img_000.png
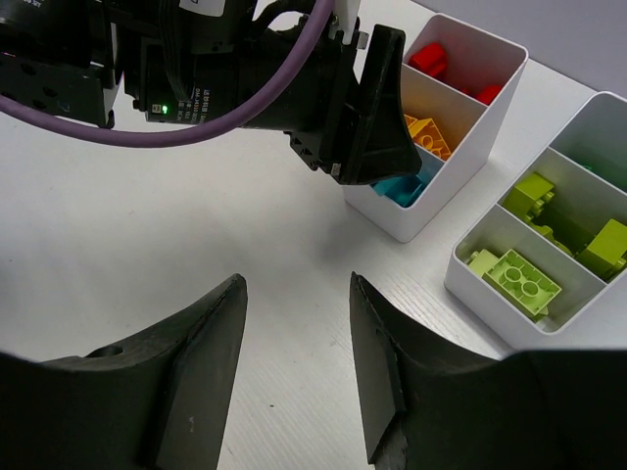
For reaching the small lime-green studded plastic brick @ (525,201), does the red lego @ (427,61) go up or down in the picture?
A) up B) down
B
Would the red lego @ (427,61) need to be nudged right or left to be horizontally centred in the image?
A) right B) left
B
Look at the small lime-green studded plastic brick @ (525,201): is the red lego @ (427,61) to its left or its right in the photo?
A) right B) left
B
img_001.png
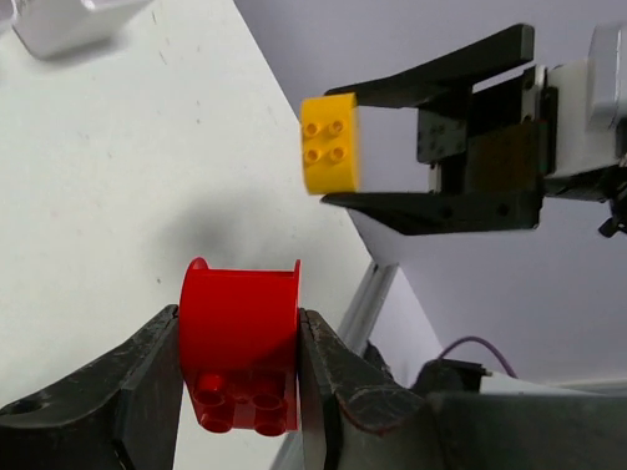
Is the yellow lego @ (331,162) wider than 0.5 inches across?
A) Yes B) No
A
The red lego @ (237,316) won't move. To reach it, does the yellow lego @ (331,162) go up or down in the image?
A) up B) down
B
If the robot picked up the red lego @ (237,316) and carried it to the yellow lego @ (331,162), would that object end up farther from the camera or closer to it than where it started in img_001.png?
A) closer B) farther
B
